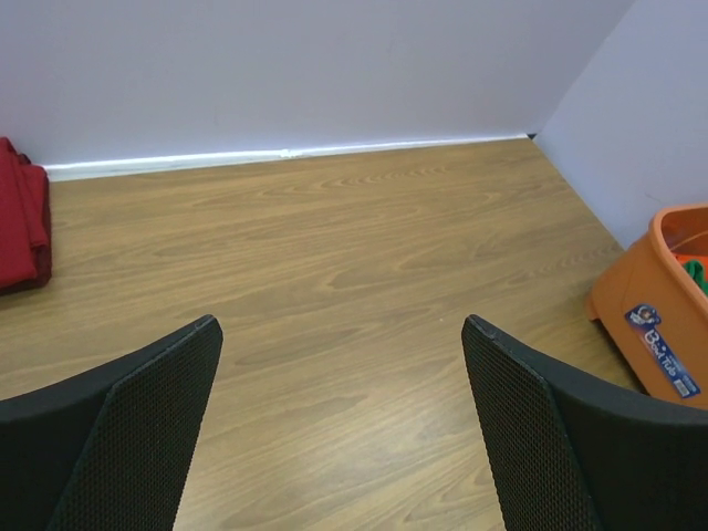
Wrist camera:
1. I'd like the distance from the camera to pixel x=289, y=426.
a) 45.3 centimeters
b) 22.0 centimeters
a
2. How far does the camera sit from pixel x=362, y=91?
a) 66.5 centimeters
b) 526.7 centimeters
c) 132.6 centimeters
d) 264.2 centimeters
a
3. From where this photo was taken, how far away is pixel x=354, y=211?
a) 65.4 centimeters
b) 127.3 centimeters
a
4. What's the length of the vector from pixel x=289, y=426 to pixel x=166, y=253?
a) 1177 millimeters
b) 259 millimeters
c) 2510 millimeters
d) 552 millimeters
b
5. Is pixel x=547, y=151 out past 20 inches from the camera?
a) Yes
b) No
a
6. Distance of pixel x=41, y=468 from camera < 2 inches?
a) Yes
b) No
b
